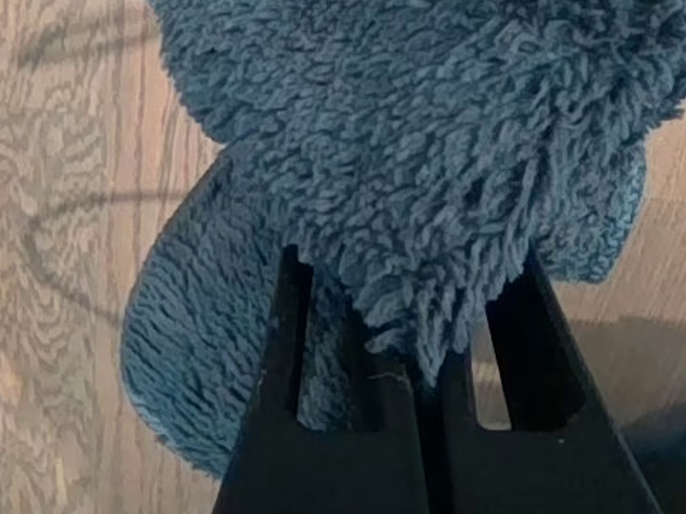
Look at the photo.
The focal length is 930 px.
Relative to the camera, the spot at [605, 358] sits at a depth of 586 millimetres.
Relative to the camera, the spot at [39, 355] sits at a depth of 575 millimetres.
Relative to the camera, the spot at [31, 428] sits at a depth of 603 millimetres.
Relative to the camera, the spot at [4, 280] sits at a depth of 546 millimetres.
Relative to the camera, the spot at [179, 489] sits at a depth of 633 millimetres.
